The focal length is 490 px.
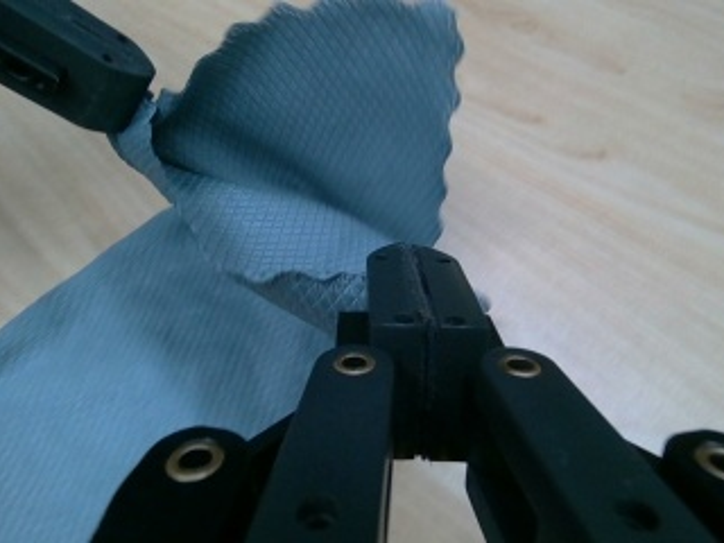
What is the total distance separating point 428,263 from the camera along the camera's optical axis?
100 millimetres

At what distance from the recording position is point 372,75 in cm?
13.5

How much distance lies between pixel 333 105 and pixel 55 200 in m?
0.147

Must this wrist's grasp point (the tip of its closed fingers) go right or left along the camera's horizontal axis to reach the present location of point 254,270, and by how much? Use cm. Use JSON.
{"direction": "left", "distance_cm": 3.3}

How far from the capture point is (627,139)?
21.9 centimetres

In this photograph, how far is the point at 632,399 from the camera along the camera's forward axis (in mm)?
159

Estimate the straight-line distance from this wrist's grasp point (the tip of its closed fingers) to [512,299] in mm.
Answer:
81

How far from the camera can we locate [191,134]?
13.8 cm

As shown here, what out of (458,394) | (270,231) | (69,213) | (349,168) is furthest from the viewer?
(69,213)

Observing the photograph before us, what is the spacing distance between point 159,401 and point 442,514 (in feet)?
0.320

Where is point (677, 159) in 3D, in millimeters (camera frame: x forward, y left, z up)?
(212, -138, 49)

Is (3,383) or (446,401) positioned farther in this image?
(3,383)

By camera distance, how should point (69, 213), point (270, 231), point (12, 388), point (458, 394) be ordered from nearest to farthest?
1. point (458, 394)
2. point (270, 231)
3. point (12, 388)
4. point (69, 213)

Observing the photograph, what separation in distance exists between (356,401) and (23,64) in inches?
4.85

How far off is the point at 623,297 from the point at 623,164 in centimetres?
6.8

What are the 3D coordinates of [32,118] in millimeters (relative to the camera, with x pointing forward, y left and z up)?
(241, 161, 75)

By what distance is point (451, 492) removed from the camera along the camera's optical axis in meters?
0.147

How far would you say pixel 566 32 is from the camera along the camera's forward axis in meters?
0.261

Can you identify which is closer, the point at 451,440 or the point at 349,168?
the point at 451,440

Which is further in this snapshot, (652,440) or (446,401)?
(652,440)

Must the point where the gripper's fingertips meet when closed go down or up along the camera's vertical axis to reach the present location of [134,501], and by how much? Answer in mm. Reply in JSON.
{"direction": "down", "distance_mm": 18}

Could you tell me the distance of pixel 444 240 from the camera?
19.4cm

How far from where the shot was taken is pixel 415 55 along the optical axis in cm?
13.2

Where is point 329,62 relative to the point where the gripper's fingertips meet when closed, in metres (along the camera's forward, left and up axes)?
(0.021, 0.019, 0.063)

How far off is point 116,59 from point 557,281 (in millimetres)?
159

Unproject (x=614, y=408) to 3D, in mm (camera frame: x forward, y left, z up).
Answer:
(157, -82, -44)

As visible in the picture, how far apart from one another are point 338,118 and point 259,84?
0.076ft
